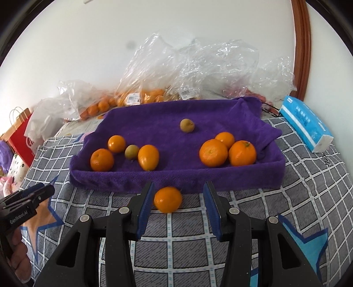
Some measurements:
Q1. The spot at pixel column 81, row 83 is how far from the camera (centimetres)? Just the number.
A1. 29.1

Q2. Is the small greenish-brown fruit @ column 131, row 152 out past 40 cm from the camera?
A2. no

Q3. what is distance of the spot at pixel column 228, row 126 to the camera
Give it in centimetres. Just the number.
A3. 26.7

